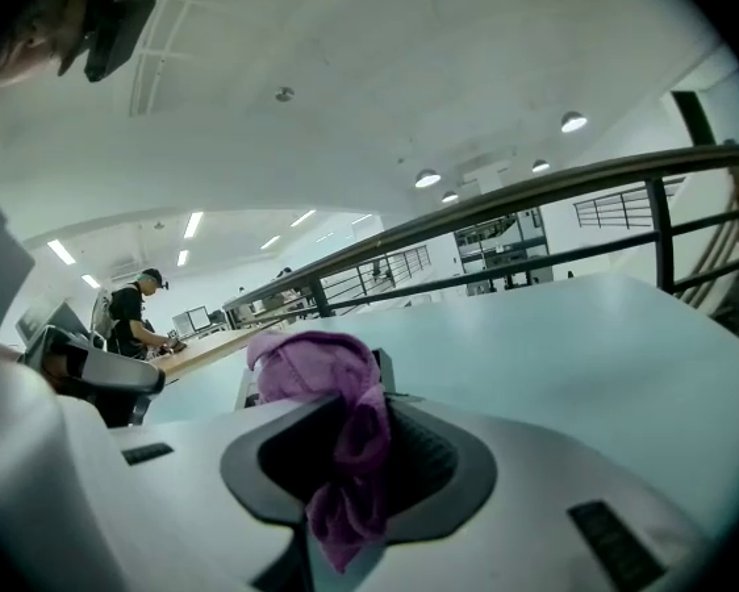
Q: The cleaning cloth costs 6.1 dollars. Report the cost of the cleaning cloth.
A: The cleaning cloth costs 6.1 dollars.
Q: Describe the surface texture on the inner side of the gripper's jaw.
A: Ridged, textured black pads
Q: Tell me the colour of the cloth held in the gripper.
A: The cloth is purple.
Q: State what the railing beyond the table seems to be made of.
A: The railing seems to be made of dark painted metal.
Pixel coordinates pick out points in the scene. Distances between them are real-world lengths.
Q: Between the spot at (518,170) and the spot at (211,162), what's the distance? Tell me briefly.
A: ~6.53m
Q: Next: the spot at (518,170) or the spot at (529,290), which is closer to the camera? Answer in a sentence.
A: The nearer one is the spot at (529,290).
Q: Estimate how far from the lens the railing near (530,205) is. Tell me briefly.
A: About 0.44m.
